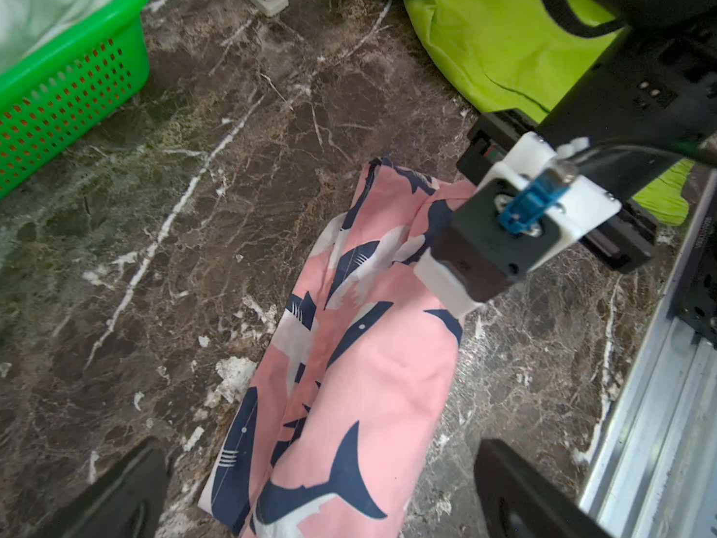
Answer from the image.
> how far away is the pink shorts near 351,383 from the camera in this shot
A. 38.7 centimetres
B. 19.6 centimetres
B. 19.6 centimetres
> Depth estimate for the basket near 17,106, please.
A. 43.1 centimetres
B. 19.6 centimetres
B. 19.6 centimetres
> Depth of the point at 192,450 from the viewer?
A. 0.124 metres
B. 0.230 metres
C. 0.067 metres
B. 0.230 metres
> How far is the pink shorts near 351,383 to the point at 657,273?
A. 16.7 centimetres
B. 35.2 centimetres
B. 35.2 centimetres
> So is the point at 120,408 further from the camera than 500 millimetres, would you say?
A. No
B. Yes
A. No
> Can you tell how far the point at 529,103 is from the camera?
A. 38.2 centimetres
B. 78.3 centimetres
A. 38.2 centimetres
